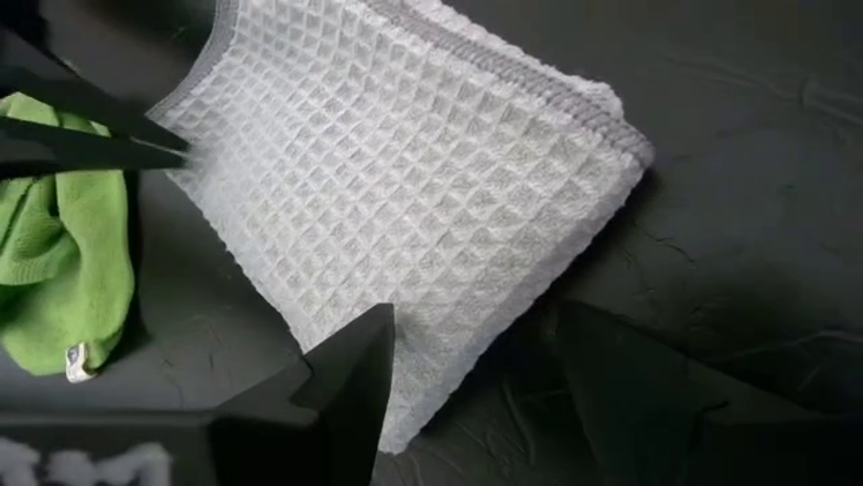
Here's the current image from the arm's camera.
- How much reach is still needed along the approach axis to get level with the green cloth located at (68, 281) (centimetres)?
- Roughly 13.4 centimetres ahead of the tips.
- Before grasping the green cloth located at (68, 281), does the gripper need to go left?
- Yes.
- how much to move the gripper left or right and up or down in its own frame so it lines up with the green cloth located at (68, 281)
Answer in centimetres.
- It's 22.5 centimetres left and 5.4 centimetres down.
